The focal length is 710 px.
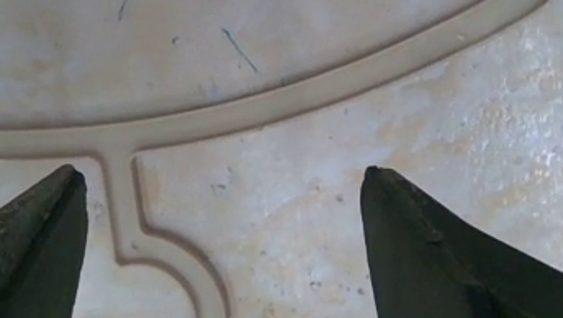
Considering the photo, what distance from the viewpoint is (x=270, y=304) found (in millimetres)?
331

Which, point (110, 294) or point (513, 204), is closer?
point (513, 204)

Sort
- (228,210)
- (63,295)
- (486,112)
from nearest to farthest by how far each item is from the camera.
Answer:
(63,295) → (486,112) → (228,210)

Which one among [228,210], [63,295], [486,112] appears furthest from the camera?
[228,210]

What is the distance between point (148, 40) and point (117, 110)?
0.117ft

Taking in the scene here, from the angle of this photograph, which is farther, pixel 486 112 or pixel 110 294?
pixel 110 294

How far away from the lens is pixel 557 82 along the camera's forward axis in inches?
11.66

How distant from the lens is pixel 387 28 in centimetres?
30.0

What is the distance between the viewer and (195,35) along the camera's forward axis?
31.0 centimetres

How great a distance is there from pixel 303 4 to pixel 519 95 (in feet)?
0.32

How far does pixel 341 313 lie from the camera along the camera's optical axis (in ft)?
1.08

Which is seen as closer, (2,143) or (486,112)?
(486,112)

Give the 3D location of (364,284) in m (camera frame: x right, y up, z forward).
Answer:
(0.036, -0.055, 0.324)

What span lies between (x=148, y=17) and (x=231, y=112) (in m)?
0.06

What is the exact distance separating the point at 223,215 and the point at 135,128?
0.185ft

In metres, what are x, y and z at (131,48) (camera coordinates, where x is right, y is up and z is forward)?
(-0.068, 0.050, 0.314)

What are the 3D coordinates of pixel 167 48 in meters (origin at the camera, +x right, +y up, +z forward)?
(-0.051, 0.050, 0.312)

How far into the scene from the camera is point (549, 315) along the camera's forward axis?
0.08 m

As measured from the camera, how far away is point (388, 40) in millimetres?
300

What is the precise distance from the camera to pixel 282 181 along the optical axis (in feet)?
1.05

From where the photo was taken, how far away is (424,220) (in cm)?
11.4

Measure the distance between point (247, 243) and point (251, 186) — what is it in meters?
0.03

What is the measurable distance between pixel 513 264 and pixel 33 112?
0.901 ft
